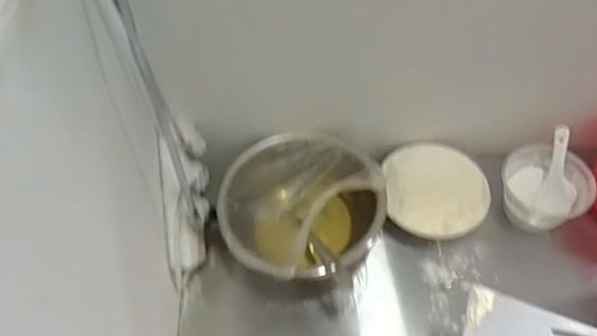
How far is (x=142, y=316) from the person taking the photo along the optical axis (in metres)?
0.53

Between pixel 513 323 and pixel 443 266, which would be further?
pixel 443 266

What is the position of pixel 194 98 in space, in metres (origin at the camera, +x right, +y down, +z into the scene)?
(-0.145, -0.097, 0.689)

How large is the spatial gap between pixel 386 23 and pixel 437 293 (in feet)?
1.63

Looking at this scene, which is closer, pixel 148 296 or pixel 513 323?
pixel 513 323

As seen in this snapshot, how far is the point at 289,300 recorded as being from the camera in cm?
65.6

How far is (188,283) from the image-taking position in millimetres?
689

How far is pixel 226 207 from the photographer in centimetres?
64.2

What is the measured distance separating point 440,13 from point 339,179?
0.40 metres

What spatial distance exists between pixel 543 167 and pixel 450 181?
0.446 feet

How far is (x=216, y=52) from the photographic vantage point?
70.2 centimetres

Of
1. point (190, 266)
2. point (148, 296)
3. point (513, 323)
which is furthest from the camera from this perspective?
point (190, 266)

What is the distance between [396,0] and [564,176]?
1.348ft

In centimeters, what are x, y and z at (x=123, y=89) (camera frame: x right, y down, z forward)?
(-18.4, -8.2, 52.0)

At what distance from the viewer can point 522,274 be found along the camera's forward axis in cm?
66.6

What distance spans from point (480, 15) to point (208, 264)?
634 mm

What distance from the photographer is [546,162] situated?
70.6 cm

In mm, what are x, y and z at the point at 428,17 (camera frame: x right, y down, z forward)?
(235, -274, 898)

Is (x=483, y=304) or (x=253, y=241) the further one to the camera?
(x=253, y=241)

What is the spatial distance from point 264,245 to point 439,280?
242 millimetres

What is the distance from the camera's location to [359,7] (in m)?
0.88

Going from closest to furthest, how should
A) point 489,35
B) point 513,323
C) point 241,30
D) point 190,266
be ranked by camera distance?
point 513,323
point 190,266
point 241,30
point 489,35

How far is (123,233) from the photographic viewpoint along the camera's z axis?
1.626 feet
